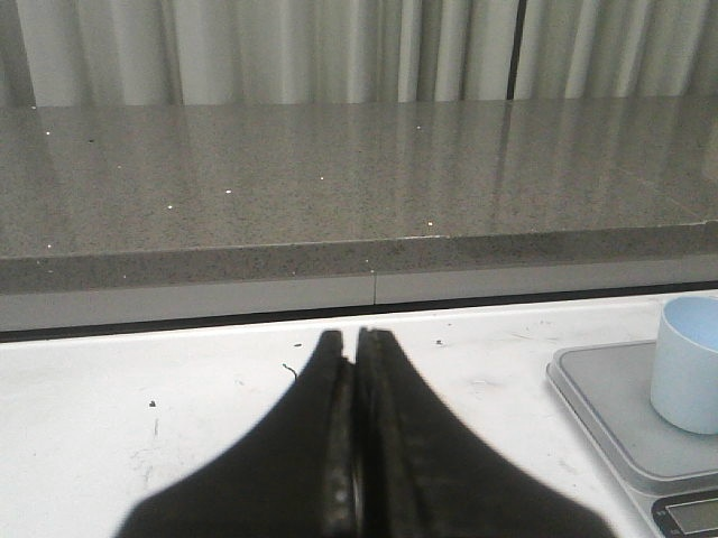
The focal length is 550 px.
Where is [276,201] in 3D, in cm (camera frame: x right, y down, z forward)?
(-10.1, -5.2, 66.6)

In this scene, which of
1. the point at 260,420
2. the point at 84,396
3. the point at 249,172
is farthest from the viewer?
the point at 249,172

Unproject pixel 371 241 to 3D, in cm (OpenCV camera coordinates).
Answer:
(1.3, -0.3, 57.5)

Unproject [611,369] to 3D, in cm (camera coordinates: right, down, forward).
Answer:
(21.8, 10.8, 48.0)

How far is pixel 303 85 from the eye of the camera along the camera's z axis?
44.65 inches

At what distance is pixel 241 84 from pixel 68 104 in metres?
0.337

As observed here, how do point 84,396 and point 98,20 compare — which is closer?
point 84,396

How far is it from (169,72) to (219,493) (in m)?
1.188

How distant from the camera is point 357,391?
0.108 m

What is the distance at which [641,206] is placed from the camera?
2.153ft

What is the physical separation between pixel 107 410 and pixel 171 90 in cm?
81.7

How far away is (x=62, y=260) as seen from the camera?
541 millimetres

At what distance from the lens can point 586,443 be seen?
0.453 m

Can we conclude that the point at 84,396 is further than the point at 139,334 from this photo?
No

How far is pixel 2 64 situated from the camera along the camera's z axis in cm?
105.9

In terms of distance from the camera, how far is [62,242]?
565 mm

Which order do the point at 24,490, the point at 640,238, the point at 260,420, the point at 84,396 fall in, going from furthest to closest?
the point at 640,238 > the point at 84,396 > the point at 24,490 > the point at 260,420

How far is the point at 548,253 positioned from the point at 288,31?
708 mm

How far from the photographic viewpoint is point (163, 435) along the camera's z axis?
460 mm

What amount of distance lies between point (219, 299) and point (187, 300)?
0.105 feet

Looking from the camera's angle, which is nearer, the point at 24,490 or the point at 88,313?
the point at 24,490

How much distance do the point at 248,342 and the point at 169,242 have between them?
13.1 centimetres

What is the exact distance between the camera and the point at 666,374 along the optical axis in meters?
0.407
